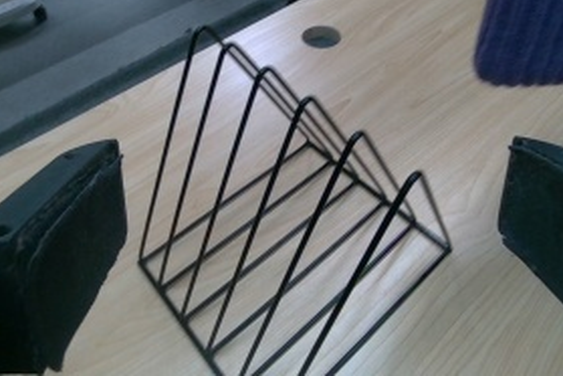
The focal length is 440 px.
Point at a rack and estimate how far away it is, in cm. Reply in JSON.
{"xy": [289, 219], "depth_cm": 37.2}
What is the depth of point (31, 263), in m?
0.062
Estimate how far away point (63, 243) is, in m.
0.070
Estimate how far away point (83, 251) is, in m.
0.077
